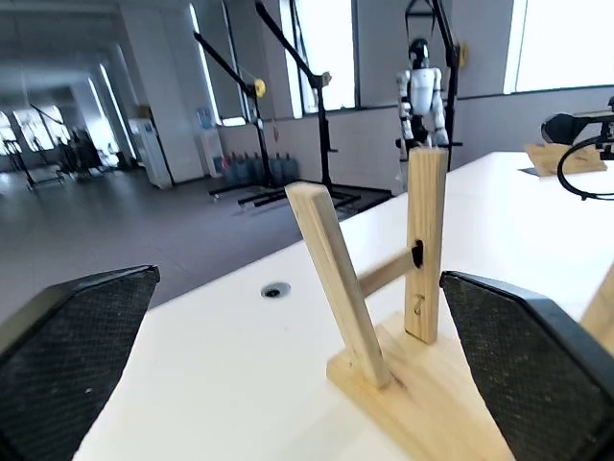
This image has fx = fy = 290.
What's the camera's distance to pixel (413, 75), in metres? 1.851
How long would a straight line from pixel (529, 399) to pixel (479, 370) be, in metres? 0.016
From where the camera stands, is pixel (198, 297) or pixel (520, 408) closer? pixel (520, 408)
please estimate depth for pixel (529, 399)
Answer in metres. 0.063
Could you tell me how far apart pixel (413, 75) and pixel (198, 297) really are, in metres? 1.987
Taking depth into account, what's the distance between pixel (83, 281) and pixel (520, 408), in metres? 0.105
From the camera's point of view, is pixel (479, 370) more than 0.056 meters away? Yes.
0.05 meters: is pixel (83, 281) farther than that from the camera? Yes.
